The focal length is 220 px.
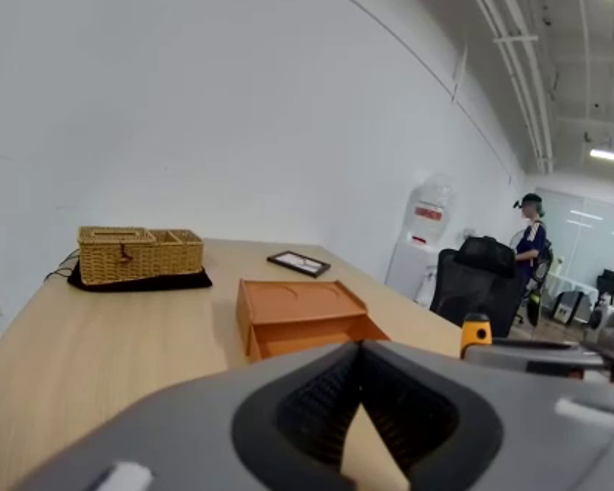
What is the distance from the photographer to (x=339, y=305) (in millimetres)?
454

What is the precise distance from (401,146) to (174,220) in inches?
51.38

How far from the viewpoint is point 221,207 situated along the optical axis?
2.963ft

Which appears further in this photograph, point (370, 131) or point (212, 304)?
point (370, 131)

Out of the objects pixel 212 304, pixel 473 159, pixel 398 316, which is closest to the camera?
pixel 212 304

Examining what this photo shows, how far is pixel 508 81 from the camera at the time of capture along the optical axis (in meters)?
1.63

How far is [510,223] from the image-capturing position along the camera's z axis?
10.505 feet

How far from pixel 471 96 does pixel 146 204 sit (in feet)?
8.54

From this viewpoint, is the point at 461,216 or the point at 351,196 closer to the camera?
the point at 351,196

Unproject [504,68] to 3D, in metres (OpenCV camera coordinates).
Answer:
(2.267, -2.170, 1.532)

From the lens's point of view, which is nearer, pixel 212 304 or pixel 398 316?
pixel 212 304

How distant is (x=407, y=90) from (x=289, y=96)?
828mm

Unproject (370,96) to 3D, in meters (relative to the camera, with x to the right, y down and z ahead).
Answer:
(0.320, -0.823, 1.035)

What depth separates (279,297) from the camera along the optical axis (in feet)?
1.46

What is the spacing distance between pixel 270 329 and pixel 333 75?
1118mm

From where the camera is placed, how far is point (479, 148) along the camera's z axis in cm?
178.5

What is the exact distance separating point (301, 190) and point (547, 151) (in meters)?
4.21

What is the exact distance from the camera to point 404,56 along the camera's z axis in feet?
3.40

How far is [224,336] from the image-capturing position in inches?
15.52

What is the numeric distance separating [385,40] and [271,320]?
1.52m

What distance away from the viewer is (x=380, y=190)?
128.2 centimetres

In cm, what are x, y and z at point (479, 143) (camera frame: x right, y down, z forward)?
(179.1, -109.5, 176.5)

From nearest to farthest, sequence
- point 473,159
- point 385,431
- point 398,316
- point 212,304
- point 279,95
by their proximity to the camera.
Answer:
point 385,431 → point 212,304 → point 398,316 → point 279,95 → point 473,159
